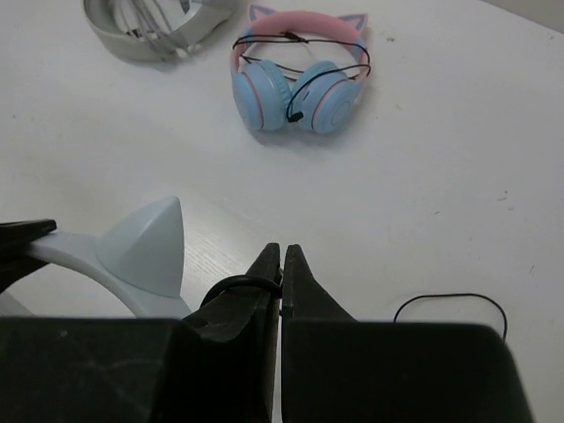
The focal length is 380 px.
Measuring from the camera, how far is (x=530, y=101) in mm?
485

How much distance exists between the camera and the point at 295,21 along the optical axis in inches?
20.74

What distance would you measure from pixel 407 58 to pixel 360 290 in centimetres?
33.1

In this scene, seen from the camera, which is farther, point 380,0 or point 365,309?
point 380,0

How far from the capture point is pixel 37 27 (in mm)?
575

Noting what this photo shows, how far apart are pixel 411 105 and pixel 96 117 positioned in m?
0.42

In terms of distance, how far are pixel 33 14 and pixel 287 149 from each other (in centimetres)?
45.8

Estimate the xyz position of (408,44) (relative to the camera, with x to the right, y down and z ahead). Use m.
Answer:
(0.181, -0.239, 0.529)

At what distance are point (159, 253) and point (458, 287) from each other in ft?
1.09

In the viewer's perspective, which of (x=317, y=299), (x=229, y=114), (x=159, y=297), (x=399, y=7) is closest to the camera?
(x=317, y=299)

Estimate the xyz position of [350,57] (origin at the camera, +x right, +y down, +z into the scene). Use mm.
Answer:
(95, -213, 520)

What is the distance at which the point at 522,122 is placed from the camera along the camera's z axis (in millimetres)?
474

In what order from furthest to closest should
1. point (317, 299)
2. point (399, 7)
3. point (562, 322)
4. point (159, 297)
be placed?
point (399, 7), point (562, 322), point (159, 297), point (317, 299)

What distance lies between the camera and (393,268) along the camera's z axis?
41.4cm

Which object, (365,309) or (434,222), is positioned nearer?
(365,309)

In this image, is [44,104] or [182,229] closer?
[182,229]

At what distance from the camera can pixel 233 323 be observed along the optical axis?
2.94 inches

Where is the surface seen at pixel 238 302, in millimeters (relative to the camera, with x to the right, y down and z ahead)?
(-10, 21, 88)

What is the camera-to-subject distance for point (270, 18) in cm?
52.2

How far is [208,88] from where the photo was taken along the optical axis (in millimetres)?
517

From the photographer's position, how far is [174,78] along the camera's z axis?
0.53m

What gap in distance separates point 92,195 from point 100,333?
0.48 metres

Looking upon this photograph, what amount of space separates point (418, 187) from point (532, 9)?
336 mm
